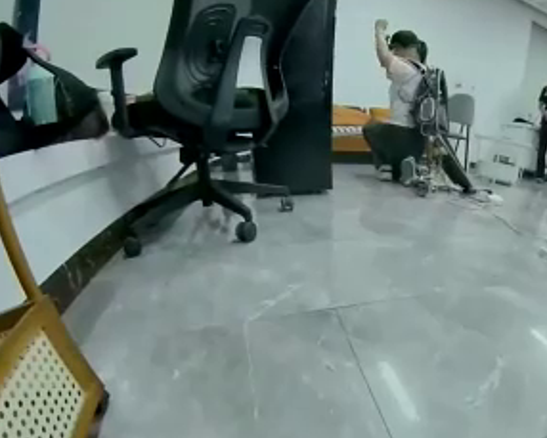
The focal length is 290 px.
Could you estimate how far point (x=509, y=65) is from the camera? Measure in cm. The depth is 335.1 cm.
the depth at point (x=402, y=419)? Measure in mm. Around 278 mm.
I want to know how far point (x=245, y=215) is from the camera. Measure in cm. Looks like 103.9 cm.
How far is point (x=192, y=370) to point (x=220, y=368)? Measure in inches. Somewhere around 2.0 in.
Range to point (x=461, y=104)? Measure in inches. Around 93.4 in.
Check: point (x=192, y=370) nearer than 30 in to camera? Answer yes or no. Yes
